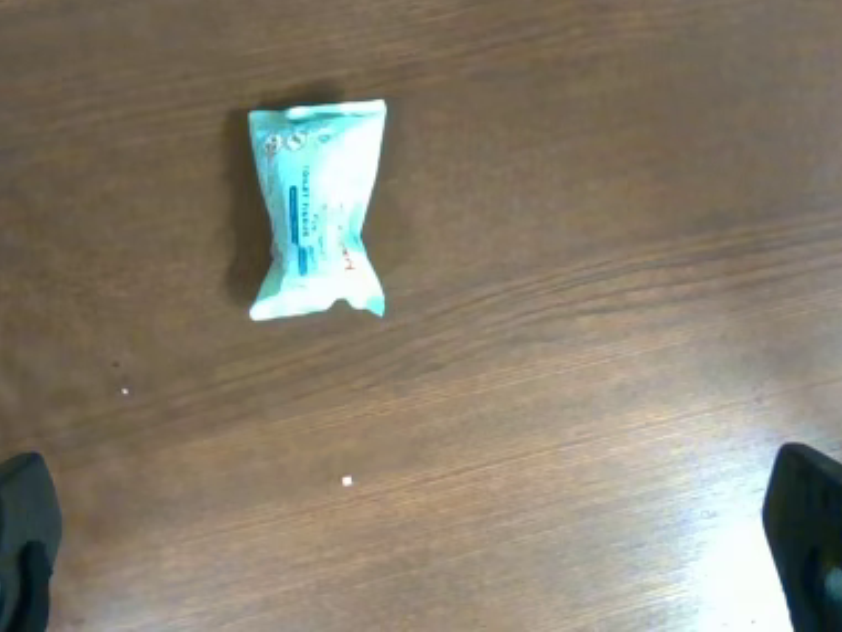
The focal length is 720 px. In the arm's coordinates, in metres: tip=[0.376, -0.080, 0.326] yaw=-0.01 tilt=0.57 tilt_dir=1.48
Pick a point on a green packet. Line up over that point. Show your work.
Green packet: at (314, 142)
Spot straight below the gripper: (385, 354)
Error right in the picture ≈ -0.041 m
Error up in the picture ≈ 0.117 m
Picture right, in the arm's axes = (cos(yaw), sin(yaw)) = (cos(-0.01), sin(-0.01)) = (1.000, -0.010)
Picture up, in the arm's axes = (-sin(yaw), cos(yaw)) = (0.010, 1.000)
Move = error right * picture right + error up * picture up = -0.041 * (1.000, -0.010) + 0.117 * (0.010, 1.000) = (-0.040, 0.117) m
Goal = tip + move = (0.376, -0.080) + (-0.040, 0.117) = (0.336, 0.037) m
Distance to move = sqrt((-0.040)^2 + 0.117^2) = 0.124 m
Lined up before moving (within 0.02 m)? 0.124 >= 0.02, so no
